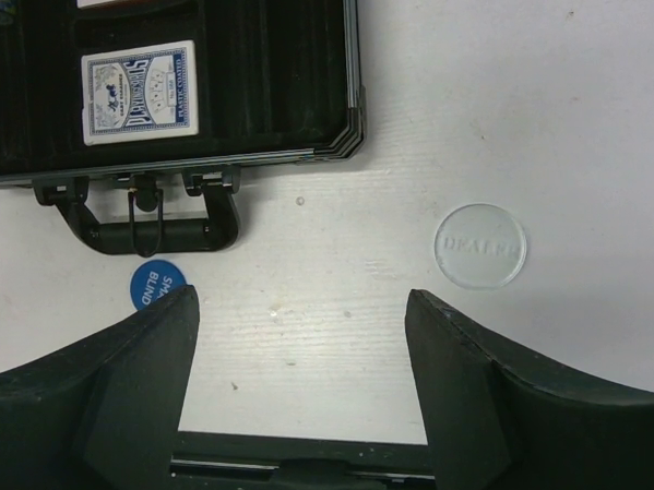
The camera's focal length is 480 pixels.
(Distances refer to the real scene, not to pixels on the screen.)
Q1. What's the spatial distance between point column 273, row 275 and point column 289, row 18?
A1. 17.7 centimeters

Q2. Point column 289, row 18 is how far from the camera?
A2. 30.9 centimeters

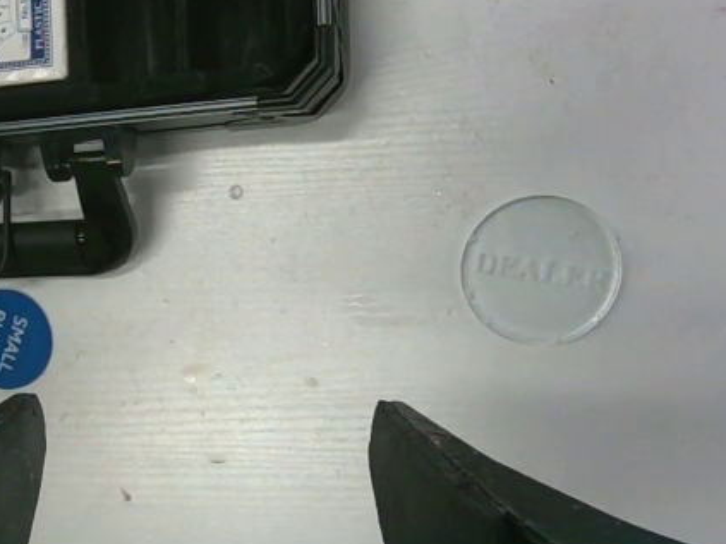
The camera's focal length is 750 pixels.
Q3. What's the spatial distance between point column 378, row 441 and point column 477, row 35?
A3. 20.8 centimeters

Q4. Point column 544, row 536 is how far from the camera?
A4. 8.2 centimeters

